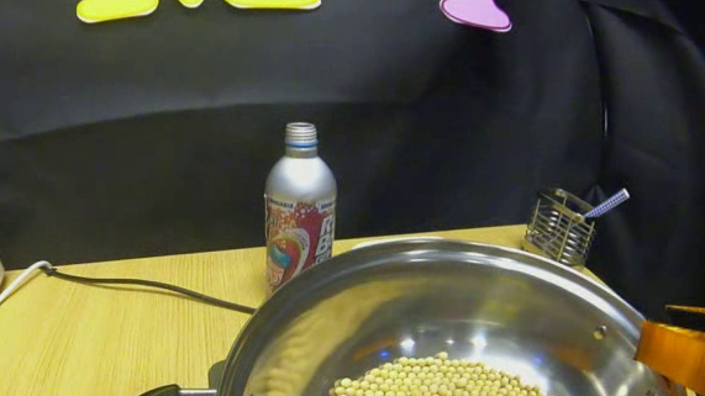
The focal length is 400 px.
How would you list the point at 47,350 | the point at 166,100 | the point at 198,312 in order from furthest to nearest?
1. the point at 166,100
2. the point at 198,312
3. the point at 47,350

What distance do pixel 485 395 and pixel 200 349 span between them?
230mm

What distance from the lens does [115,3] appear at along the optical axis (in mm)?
408

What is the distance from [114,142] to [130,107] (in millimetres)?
59

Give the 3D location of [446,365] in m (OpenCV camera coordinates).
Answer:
(0.074, 0.122, 0.249)

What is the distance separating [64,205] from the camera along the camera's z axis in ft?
1.455

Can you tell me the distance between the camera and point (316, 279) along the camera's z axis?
0.208 meters

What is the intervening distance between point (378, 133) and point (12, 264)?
62.2 cm

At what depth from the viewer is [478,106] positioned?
0.667 metres

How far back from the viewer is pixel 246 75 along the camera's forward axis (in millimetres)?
518

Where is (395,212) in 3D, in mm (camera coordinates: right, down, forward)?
(75, 26, 686)

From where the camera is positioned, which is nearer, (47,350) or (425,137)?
(47,350)

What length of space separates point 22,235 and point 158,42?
1.238 feet

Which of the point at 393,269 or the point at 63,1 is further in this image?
the point at 63,1

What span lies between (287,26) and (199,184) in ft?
0.969

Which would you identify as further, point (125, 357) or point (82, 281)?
point (82, 281)

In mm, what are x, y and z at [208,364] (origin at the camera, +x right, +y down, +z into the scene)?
(-107, 148, 268)

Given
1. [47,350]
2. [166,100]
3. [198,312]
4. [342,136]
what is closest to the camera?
[47,350]

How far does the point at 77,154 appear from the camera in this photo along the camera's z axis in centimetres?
43.6

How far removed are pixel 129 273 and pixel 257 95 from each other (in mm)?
325

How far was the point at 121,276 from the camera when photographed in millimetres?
366

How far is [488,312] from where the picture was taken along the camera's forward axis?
0.885 feet

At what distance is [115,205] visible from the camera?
48.0 centimetres
